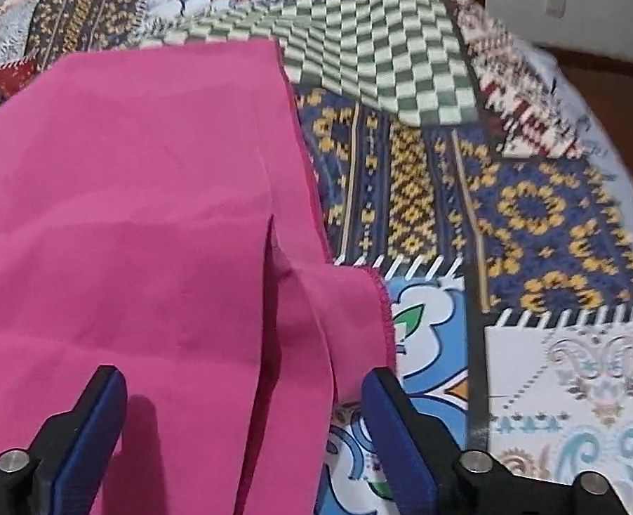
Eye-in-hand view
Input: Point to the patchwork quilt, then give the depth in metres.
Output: 521,211, 0.23 m
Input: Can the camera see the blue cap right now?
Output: no
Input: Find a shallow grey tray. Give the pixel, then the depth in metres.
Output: There isn't a shallow grey tray in this view.
